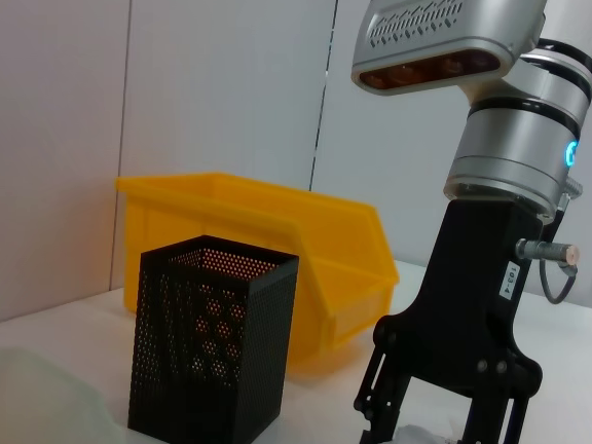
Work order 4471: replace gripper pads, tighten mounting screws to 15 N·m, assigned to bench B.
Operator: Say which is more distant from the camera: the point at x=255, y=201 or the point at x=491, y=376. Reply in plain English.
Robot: Probably the point at x=255, y=201.
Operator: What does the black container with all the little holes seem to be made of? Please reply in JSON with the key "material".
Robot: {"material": "metal mesh"}
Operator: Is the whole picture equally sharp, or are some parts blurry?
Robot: No, some parts are blurry, such as the pale shape in the bottom left corner.
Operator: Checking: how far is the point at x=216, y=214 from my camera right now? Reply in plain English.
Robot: The depth is 483 millimetres.
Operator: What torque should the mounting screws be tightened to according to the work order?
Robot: 15 N·m
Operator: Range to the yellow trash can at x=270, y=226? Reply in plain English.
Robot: I'd estimate 457 millimetres.
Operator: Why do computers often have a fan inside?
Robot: A fan moves air over the hot parts to keep them from overheating.
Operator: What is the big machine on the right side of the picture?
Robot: It looks like a robot arm with a black gripper on its end.
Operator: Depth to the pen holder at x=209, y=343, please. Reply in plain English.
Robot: It's 345 millimetres away.
